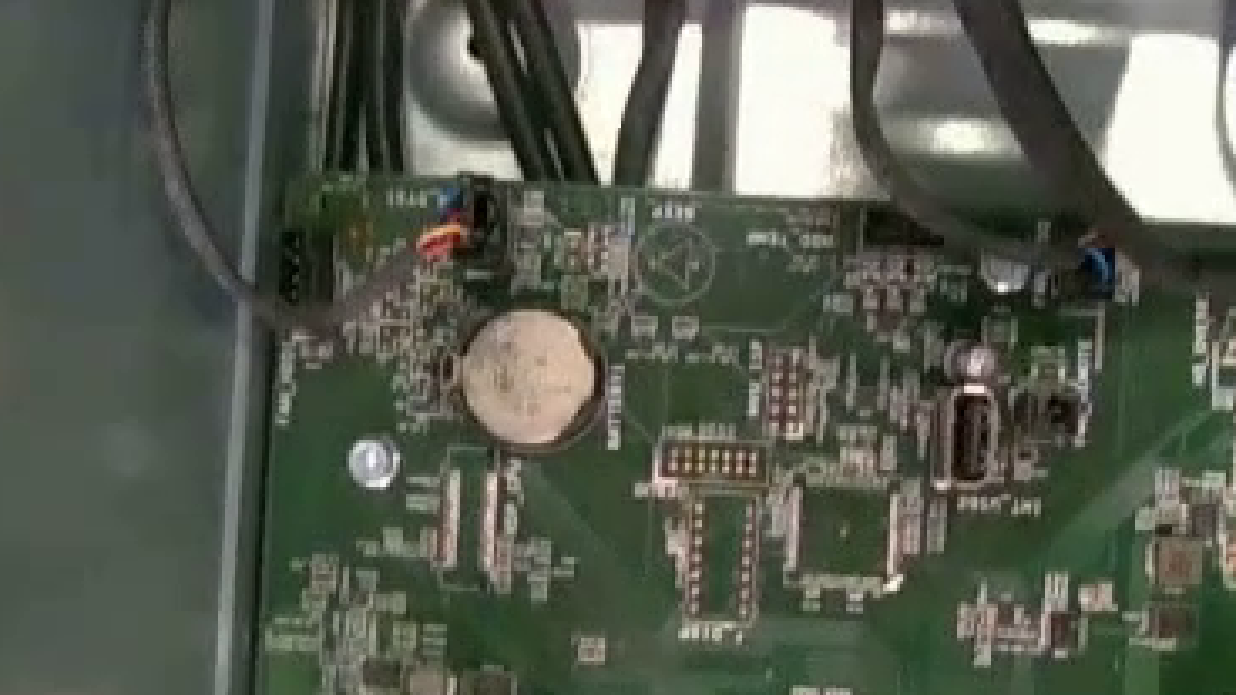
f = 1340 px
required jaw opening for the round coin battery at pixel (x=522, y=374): 0.022 m
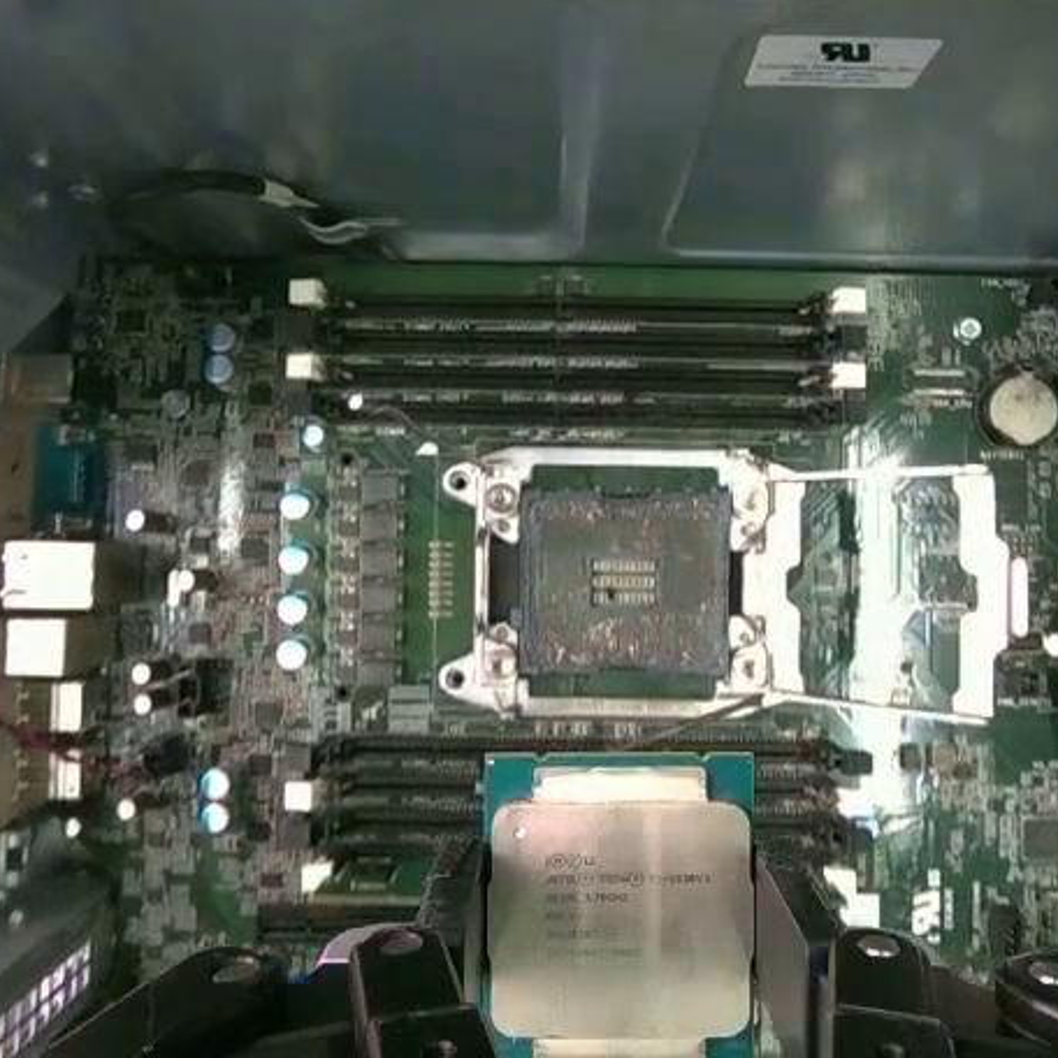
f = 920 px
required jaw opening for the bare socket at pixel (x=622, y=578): 0.086 m
